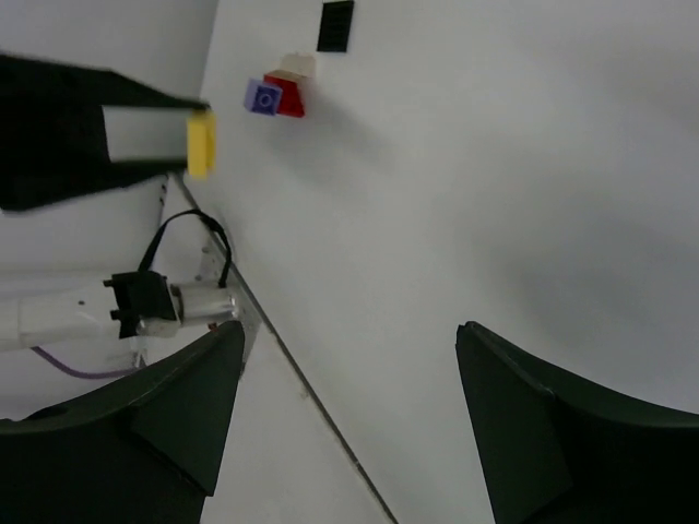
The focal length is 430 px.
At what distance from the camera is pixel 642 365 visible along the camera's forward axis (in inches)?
9.98

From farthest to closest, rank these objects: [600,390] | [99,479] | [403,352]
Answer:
[403,352] > [600,390] > [99,479]

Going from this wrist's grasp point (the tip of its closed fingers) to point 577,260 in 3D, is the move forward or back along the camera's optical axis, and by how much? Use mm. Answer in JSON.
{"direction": "forward", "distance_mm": 129}

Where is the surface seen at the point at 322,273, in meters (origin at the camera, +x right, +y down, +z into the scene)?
(-0.039, 0.007, 0.483)

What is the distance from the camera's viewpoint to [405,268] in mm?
390

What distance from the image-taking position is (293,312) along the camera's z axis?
53.4 cm

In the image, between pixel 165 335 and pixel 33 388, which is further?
pixel 33 388

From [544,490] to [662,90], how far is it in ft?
0.818

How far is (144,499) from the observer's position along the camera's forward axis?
7.8cm

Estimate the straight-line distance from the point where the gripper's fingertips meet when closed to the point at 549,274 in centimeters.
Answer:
19.7

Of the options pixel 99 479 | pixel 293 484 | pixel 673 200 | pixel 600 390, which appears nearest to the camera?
pixel 99 479

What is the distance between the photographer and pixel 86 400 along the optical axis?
0.269 feet

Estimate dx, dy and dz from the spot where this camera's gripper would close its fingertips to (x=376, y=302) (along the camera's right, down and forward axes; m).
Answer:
(0.021, 0.013, 0.273)

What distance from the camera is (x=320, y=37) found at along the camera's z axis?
1.497 feet

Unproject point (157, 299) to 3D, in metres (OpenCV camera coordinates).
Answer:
(-0.260, 0.042, 0.557)

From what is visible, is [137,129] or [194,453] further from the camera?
[137,129]

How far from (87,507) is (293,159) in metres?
0.479

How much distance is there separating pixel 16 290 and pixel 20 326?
1.530 ft

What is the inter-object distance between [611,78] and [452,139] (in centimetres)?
11.7

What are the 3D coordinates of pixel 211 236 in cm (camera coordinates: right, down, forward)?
(-23.1, -4.9, 67.9)

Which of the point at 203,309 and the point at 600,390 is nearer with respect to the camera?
the point at 600,390

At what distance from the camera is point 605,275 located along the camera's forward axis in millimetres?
266

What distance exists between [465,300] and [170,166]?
238mm

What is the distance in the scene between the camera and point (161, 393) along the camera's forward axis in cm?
8.6

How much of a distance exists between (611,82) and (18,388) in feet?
4.234

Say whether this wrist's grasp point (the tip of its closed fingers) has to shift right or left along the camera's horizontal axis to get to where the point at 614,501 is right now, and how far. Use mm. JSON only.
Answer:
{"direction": "right", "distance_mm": 41}

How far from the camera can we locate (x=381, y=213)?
409 millimetres
